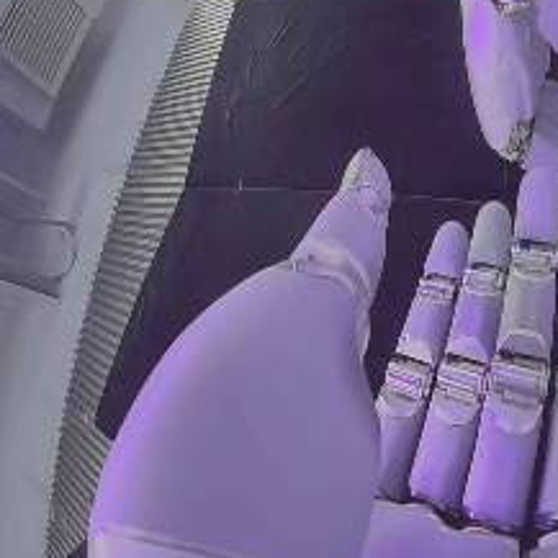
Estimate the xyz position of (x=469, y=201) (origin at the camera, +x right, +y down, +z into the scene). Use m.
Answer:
(0.394, -0.135, 0.647)

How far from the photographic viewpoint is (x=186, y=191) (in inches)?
46.20

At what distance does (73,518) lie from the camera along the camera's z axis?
1185 millimetres

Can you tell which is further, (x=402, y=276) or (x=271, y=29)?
(x=271, y=29)

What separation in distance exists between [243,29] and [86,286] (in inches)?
42.45

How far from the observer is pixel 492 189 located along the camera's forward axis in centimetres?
62.0

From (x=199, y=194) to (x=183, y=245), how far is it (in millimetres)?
145

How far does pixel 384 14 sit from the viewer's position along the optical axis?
89.1cm

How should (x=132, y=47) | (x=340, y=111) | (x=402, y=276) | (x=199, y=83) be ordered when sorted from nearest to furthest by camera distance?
(x=402, y=276)
(x=340, y=111)
(x=199, y=83)
(x=132, y=47)

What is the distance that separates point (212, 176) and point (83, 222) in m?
0.852

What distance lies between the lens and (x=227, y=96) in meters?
1.183

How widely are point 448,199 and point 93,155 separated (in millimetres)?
1667

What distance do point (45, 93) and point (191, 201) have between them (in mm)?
1375

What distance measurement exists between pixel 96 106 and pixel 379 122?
1631mm

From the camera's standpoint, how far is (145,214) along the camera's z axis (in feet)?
4.374

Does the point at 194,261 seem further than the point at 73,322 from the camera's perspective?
No

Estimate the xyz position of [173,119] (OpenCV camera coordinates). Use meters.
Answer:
(-0.454, -0.535, 1.395)

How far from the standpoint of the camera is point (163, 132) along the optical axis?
55.66 inches

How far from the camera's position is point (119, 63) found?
176.0 cm

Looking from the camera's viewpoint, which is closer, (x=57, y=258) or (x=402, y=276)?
(x=402, y=276)

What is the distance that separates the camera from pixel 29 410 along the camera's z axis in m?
1.482

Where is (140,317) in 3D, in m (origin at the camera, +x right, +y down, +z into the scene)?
(-0.466, 0.099, 1.122)

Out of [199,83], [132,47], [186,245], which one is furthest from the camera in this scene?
[132,47]
